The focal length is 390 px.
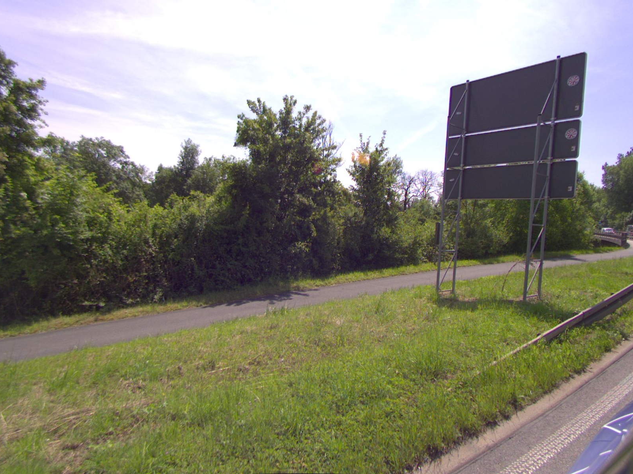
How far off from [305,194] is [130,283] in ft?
23.0

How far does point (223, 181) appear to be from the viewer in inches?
496

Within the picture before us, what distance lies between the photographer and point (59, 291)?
9.71 meters

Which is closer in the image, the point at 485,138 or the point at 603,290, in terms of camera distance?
the point at 603,290

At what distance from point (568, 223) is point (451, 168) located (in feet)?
70.9

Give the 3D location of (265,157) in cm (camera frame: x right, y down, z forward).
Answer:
(-175, -261, 1336)

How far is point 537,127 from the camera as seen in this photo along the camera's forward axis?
867 cm

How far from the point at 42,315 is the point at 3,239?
2110 millimetres

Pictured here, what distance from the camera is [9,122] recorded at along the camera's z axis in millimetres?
10568

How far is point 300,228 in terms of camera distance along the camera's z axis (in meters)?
14.8

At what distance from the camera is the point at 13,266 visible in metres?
9.43

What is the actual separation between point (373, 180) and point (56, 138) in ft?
39.9

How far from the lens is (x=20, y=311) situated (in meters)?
9.41

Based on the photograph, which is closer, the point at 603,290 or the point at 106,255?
the point at 603,290

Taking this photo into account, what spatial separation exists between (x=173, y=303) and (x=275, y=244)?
608 cm

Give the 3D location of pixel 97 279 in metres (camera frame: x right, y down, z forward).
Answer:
(-5.88, 1.10, 10.34)

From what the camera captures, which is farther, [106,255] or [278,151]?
[278,151]

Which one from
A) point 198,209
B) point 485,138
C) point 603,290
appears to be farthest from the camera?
point 198,209

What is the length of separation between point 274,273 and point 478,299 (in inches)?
267

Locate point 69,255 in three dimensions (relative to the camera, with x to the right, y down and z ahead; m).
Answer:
(-6.51, 0.48, 10.08)

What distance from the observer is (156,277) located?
11405 mm

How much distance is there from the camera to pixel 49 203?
982 centimetres

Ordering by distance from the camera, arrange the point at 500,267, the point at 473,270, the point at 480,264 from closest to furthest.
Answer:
the point at 473,270, the point at 500,267, the point at 480,264
